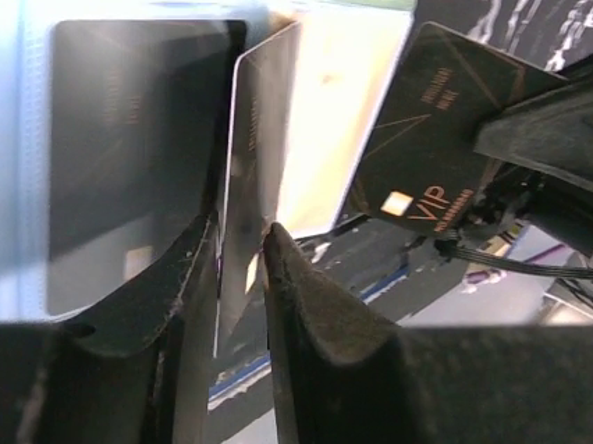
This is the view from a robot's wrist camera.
If the black VIP card near (421, 173) and the dark card near (263, 71) swapped places, on which side of the black VIP card near (421, 173) would the dark card near (263, 71) then be in the image, right or left? right
A curtain drawn sideways across the camera's view hides the black VIP card near (421, 173) sooner than the dark card near (263, 71). Was it drawn from the right or left? right
